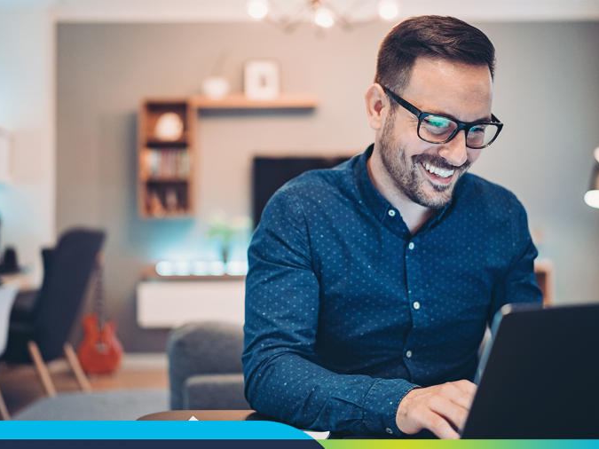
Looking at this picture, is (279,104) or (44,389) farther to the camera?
(279,104)

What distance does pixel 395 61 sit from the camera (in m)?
0.94

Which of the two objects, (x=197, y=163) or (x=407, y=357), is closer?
(x=407, y=357)

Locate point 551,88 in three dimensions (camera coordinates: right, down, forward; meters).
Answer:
(2.10, -1.14, 4.05)

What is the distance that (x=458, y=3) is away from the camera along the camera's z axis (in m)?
4.00

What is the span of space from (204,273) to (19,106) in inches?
80.2

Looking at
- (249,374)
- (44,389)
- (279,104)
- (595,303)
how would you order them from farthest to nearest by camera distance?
1. (279,104)
2. (44,389)
3. (249,374)
4. (595,303)

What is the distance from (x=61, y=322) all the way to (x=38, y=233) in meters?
1.57

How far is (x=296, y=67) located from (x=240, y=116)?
24.3 inches

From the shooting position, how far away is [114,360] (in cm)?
368

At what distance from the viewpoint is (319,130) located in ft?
13.5

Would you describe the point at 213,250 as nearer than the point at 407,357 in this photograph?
No

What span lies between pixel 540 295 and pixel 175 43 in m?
3.85

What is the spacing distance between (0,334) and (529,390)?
252cm

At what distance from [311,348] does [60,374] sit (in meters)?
3.50

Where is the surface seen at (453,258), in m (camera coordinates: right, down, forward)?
(0.32, 0.07, 1.02)

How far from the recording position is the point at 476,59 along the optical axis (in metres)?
0.87

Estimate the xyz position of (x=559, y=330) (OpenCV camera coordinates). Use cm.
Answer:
(23, 9, 42)

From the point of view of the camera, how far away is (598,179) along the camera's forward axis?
299 centimetres

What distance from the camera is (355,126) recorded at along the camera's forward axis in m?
4.11

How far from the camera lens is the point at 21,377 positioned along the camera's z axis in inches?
141

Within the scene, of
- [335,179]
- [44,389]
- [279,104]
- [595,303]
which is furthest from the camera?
[279,104]

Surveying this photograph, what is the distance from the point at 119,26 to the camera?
416cm
